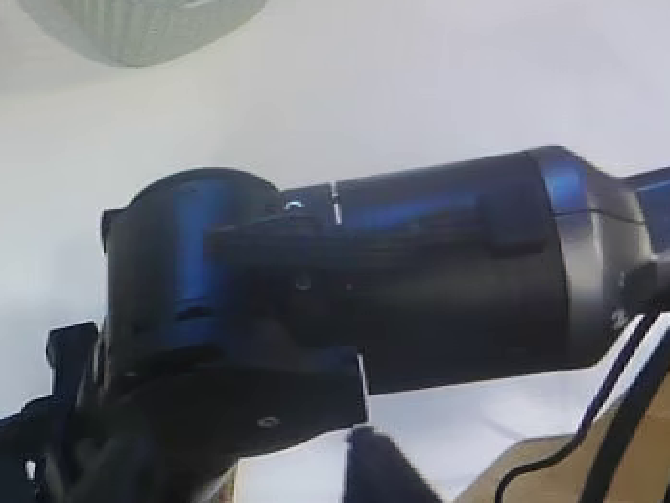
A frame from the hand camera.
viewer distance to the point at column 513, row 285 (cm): 25.1
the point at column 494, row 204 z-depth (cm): 25.6
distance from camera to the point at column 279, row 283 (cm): 24.6
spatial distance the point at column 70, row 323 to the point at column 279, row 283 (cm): 32.4
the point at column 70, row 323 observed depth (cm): 53.7
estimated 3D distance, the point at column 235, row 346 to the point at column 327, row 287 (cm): 2.9
